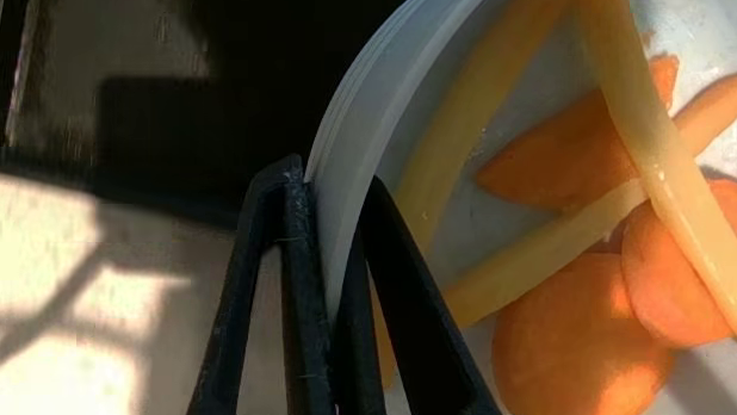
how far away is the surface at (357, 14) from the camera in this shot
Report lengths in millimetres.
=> 216 mm, roughly.
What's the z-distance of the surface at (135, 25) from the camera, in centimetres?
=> About 21 cm from the camera.
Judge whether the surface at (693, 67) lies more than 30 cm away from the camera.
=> no
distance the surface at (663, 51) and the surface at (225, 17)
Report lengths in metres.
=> About 0.11 m, straight-line.
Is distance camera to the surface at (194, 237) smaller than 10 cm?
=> no
